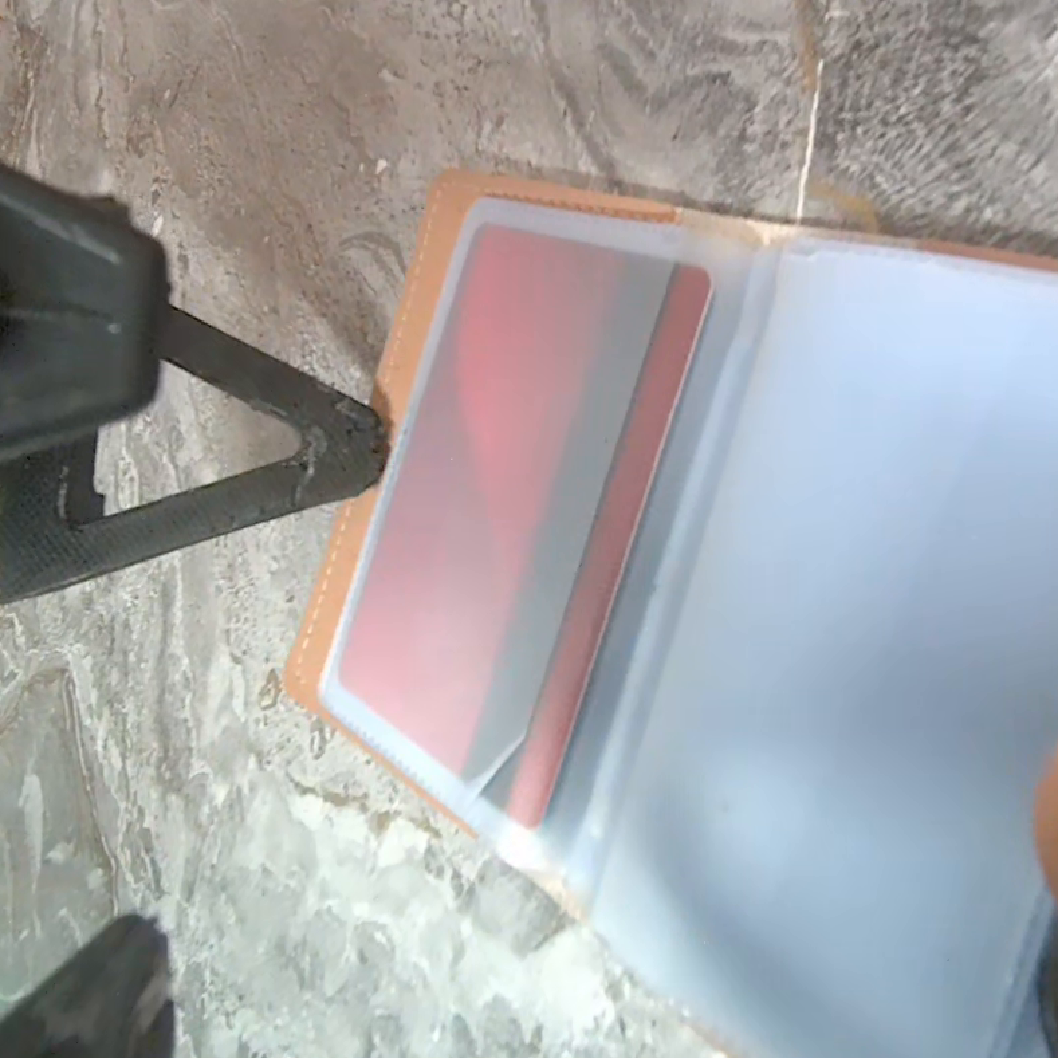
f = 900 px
Give me a length estimate for the red credit card at pixel [559, 366].
Options: 135 millimetres | 84 millimetres | 53 millimetres | 33 millimetres
84 millimetres
Distance of the red credit card at pixel [559, 366] from the lens?
Options: 35 millimetres | 17 millimetres | 72 millimetres | 150 millimetres
150 millimetres
